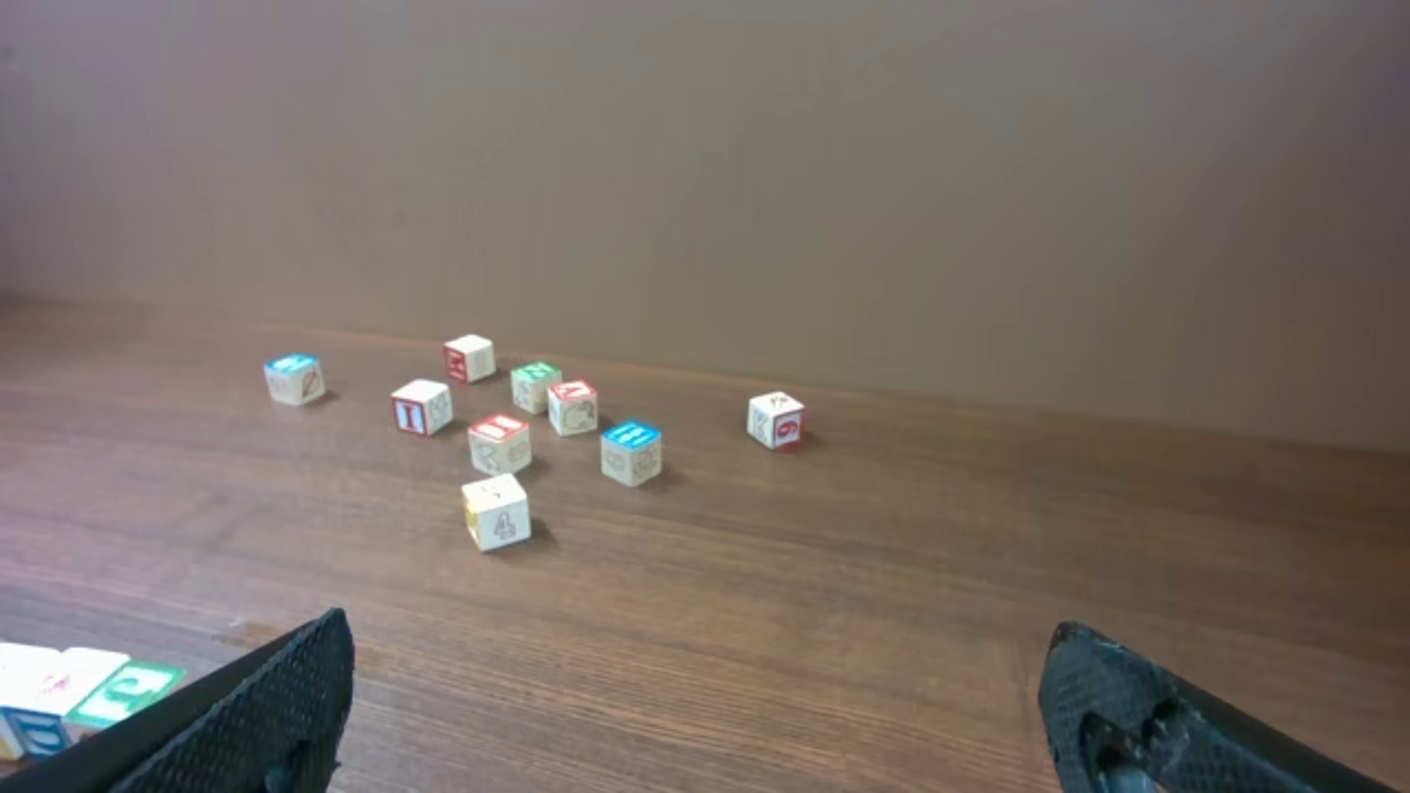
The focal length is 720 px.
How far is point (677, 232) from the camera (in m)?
0.608
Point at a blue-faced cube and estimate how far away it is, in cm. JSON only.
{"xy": [291, 373], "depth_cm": 56.2}
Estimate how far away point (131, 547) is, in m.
0.406
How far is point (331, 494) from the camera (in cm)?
45.9
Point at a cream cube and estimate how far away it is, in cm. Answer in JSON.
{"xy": [776, 410], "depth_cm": 51.8}
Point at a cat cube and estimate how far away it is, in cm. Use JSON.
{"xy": [424, 397], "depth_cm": 52.6}
